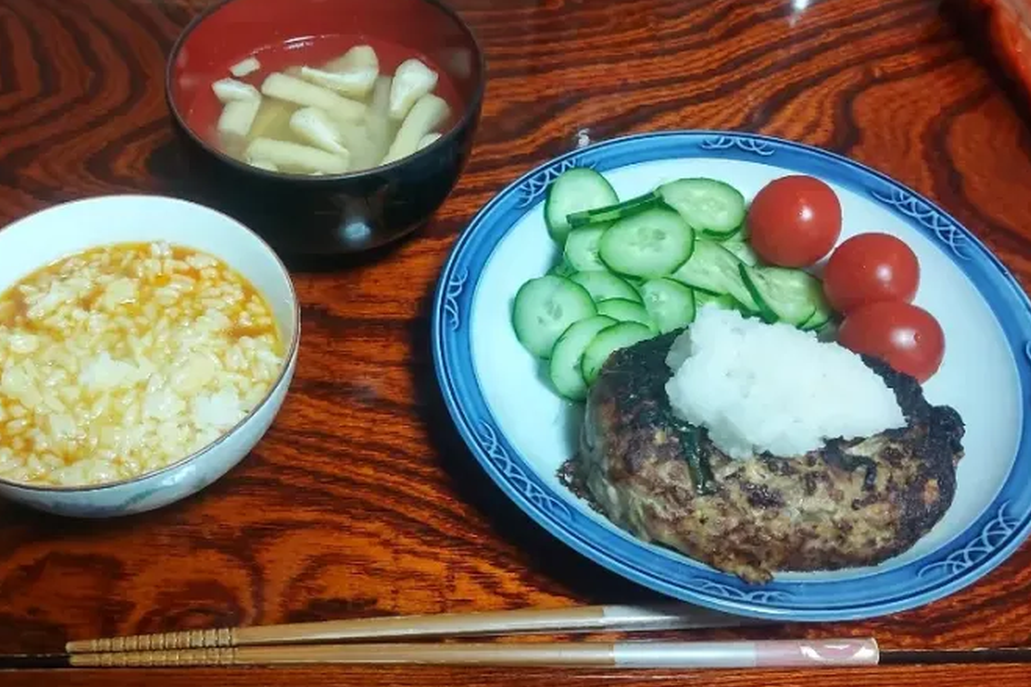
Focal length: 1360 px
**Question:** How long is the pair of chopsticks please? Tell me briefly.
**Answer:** close to 22.9 centimetres

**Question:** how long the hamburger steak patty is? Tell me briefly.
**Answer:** I make the hamburger steak patty about 10.7 centimetres.

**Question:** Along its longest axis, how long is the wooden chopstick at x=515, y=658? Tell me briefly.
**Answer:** About 22.7 centimetres, I think.

